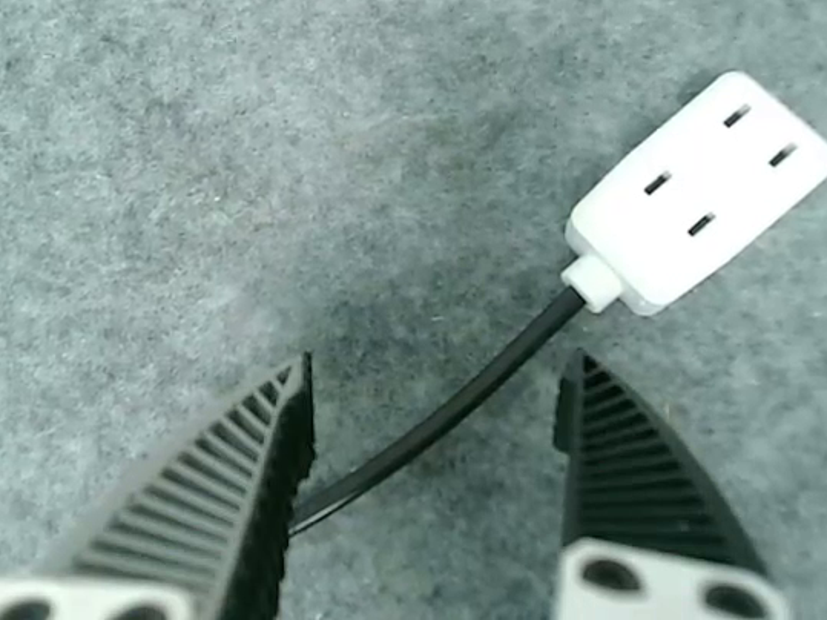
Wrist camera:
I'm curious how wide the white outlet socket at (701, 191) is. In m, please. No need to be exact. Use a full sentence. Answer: The white outlet socket at (701, 191) is approximately 0.03 m in width.
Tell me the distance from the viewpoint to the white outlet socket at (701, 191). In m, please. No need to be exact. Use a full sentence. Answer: The white outlet socket at (701, 191) appears at a camera distance of 0.14 m.
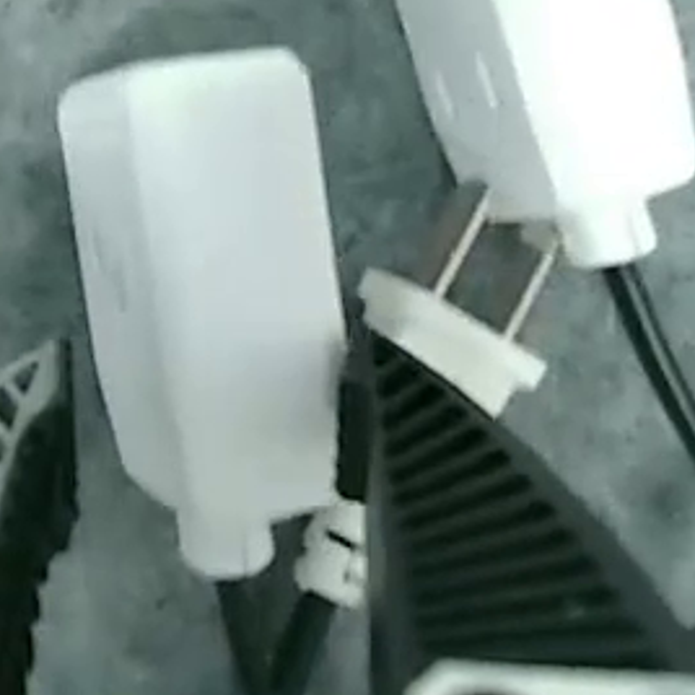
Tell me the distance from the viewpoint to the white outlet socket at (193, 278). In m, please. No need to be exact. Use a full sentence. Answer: The white outlet socket at (193, 278) appears at a camera distance of 0.12 m.
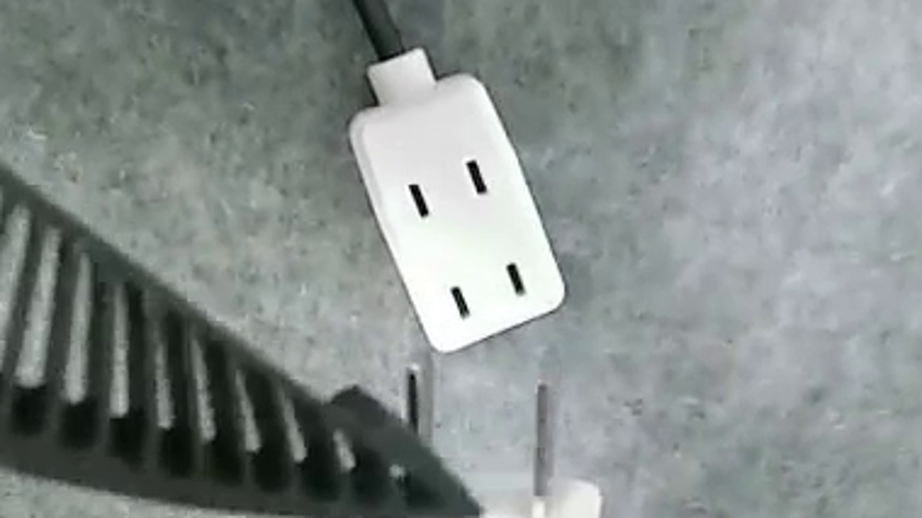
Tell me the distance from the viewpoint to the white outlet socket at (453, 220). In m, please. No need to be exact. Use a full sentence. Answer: The white outlet socket at (453, 220) appears at a camera distance of 0.21 m.
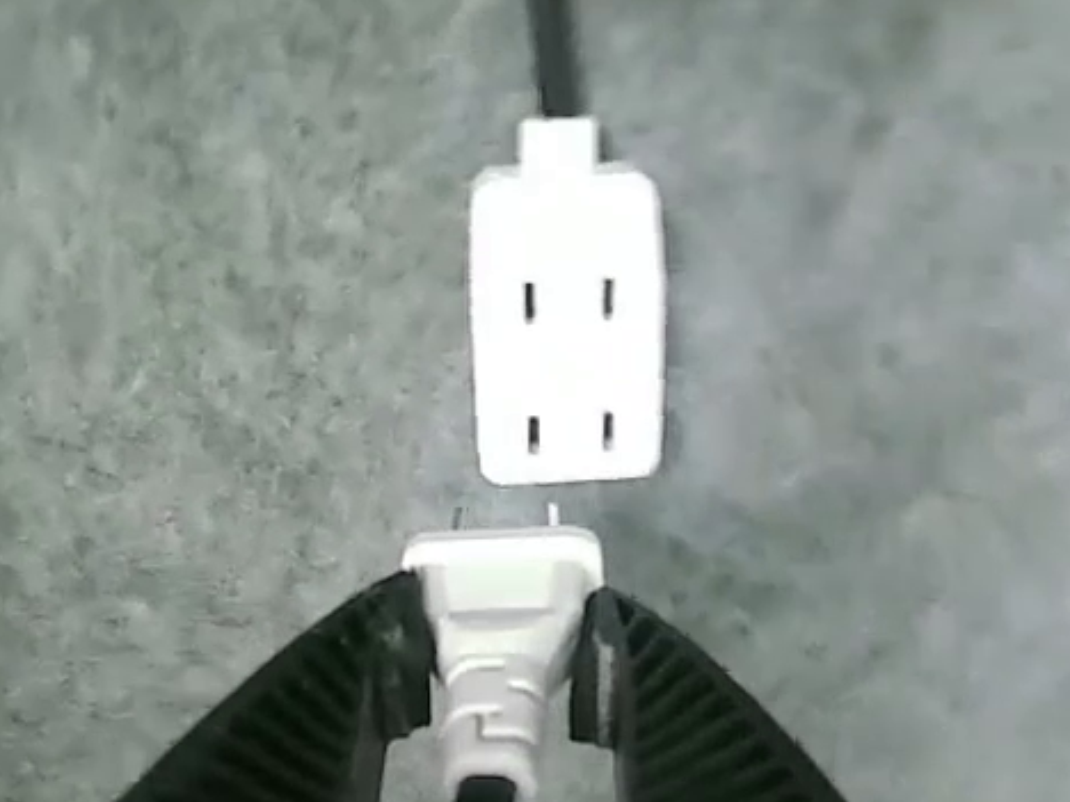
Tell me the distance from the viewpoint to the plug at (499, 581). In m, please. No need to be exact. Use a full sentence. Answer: The plug at (499, 581) appears at a camera distance of 0.13 m.
